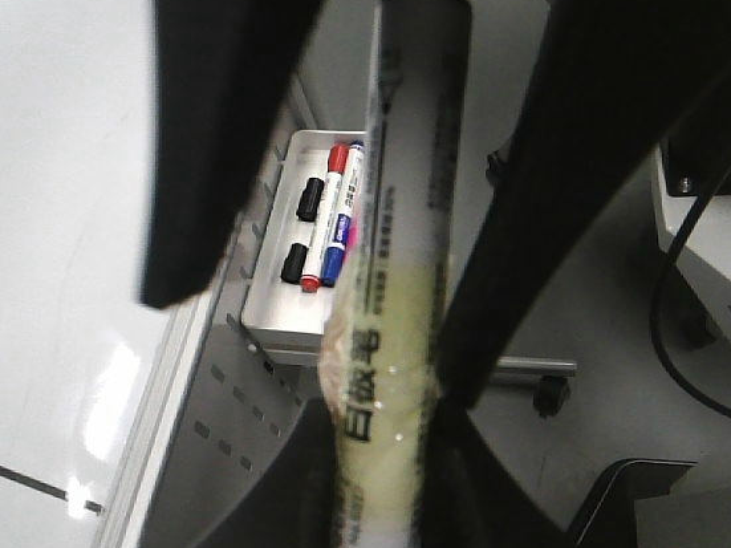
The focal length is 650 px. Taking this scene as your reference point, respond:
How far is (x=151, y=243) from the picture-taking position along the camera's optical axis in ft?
0.296

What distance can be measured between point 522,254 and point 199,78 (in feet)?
0.148

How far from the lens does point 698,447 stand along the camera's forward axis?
1.099 m

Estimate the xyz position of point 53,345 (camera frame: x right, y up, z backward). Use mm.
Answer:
(-139, -32, -298)

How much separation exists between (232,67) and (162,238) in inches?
0.99

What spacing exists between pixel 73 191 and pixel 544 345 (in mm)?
1057

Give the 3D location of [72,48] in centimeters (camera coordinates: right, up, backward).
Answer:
(-15.7, 12.1, -35.7)

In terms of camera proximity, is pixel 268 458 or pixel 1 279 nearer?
pixel 1 279

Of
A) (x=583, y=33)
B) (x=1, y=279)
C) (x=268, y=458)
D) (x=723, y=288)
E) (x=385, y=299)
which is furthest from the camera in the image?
(x=268, y=458)

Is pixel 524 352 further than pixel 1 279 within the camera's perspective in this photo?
Yes

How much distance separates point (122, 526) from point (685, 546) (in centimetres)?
73.2

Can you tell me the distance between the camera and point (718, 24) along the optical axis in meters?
0.070

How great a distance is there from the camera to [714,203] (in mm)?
440

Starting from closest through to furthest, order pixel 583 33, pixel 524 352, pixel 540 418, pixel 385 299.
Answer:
1. pixel 583 33
2. pixel 385 299
3. pixel 540 418
4. pixel 524 352

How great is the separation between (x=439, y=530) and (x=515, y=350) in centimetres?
120.6

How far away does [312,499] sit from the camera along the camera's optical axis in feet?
0.265

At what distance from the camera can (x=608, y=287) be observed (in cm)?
128.3

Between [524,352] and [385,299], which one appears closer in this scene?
[385,299]

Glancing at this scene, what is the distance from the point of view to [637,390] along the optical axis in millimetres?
1169

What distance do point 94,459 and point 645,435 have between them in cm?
104.7

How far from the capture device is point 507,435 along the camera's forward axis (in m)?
1.170

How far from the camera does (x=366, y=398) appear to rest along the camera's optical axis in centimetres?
10.7

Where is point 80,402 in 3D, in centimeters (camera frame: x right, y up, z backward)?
(-12.6, -5.7, -29.5)
